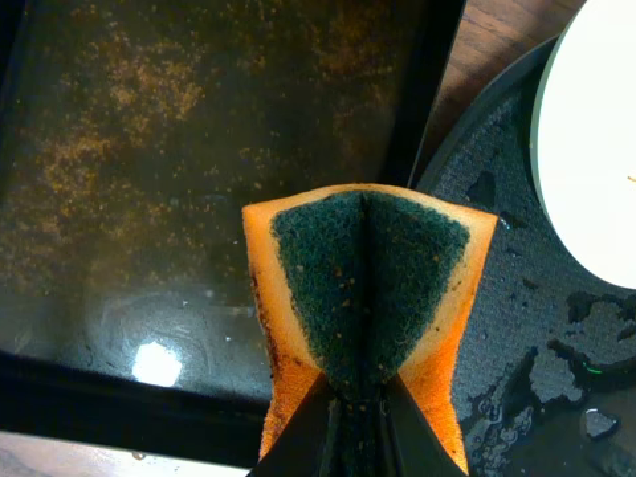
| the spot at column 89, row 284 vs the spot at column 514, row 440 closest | the spot at column 89, row 284 |
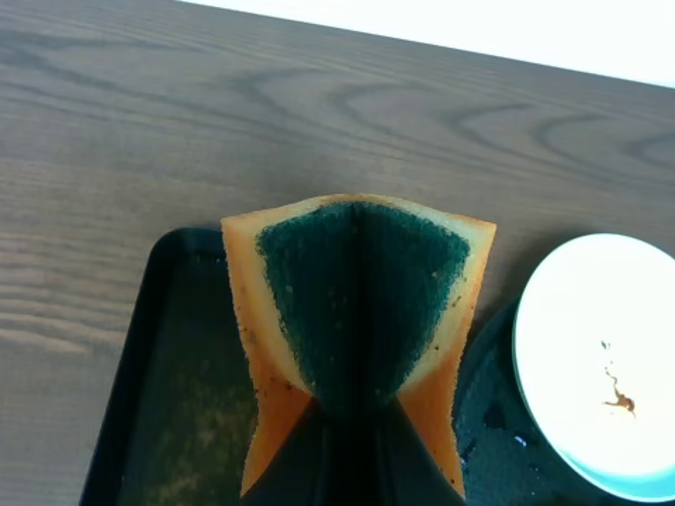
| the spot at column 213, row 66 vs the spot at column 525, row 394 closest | the spot at column 525, row 394 |
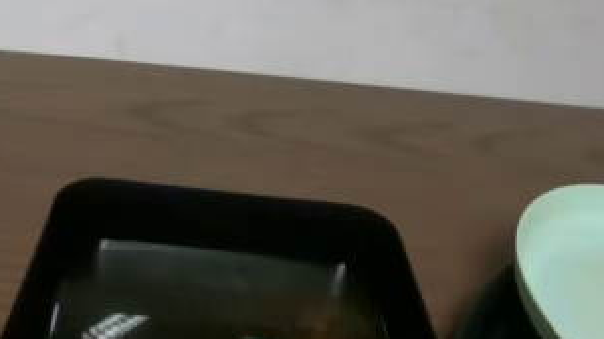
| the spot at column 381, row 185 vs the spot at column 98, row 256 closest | the spot at column 98, row 256 |
